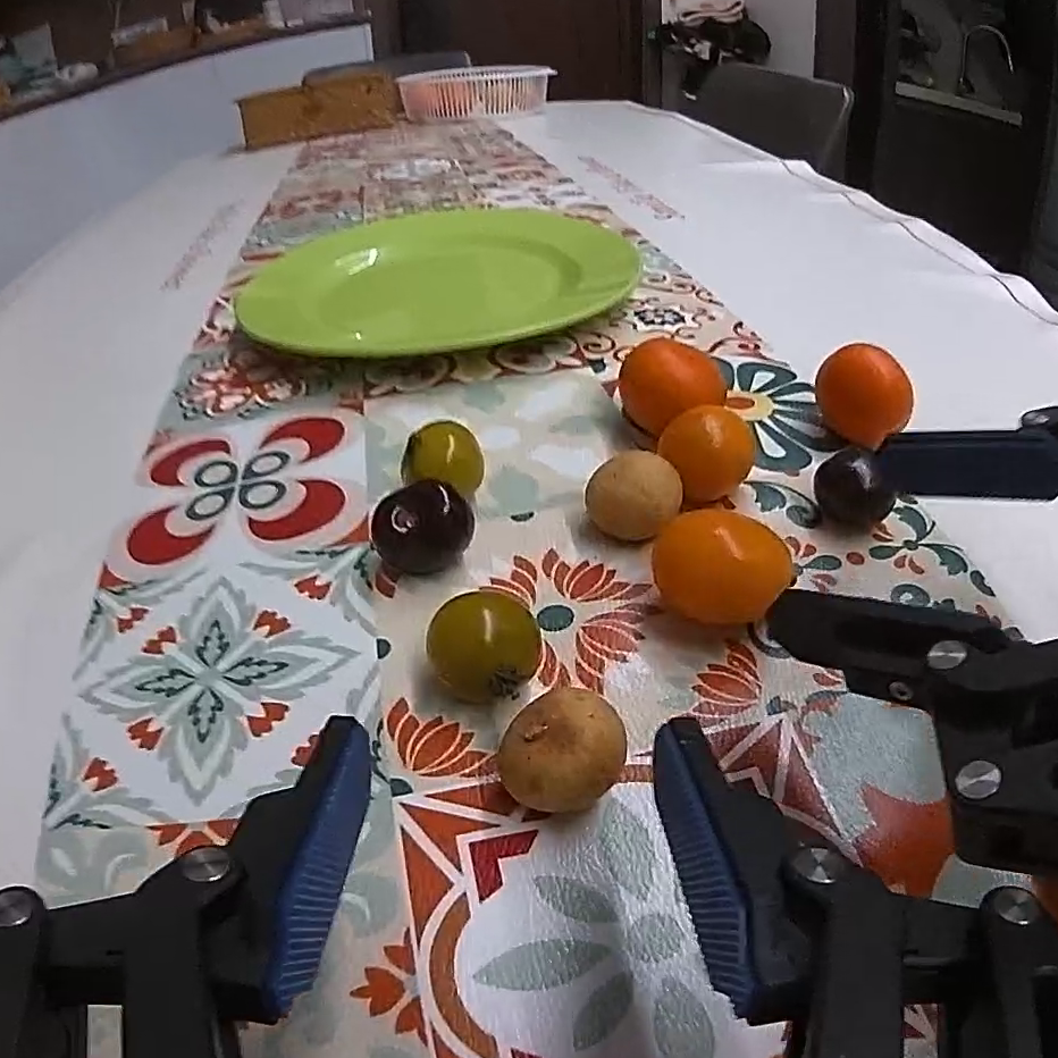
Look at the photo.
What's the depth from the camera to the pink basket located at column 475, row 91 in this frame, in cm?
Close to 91.5 centimeters.

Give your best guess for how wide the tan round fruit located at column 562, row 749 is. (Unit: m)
I'd put it at 0.028 meters.

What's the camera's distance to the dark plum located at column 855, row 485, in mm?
I'd estimate 202 millimeters.

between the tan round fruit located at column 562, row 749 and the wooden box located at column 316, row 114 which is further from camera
The wooden box is farther.

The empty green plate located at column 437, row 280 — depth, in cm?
Looks like 37.2 centimeters.

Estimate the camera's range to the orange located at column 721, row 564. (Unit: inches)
Roughly 6.7 inches from the viewpoint.

